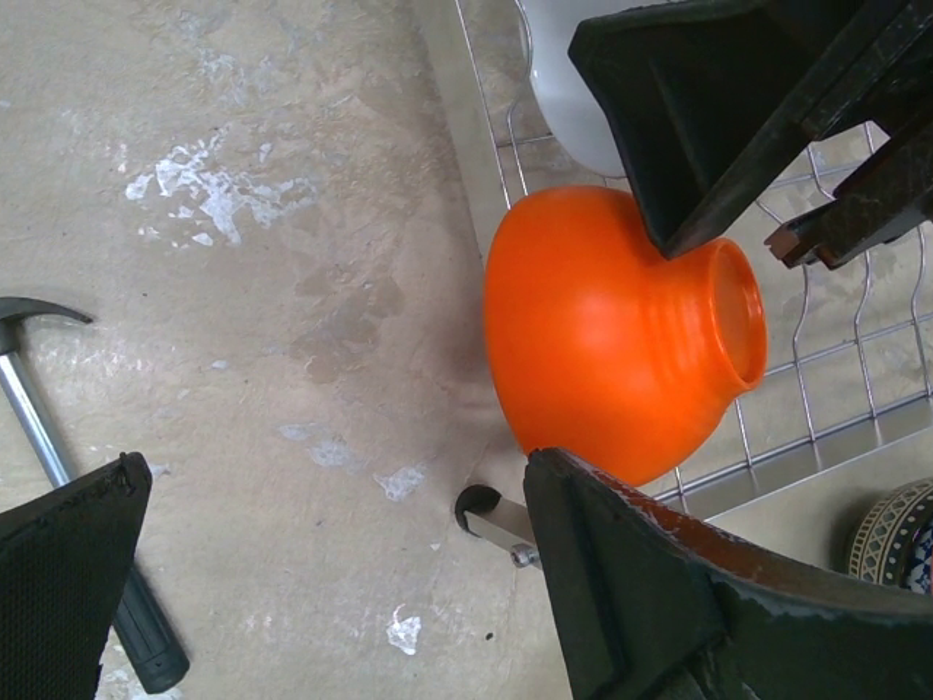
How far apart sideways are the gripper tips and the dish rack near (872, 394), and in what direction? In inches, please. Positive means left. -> -11.5
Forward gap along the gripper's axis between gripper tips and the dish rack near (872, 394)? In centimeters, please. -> 14.4
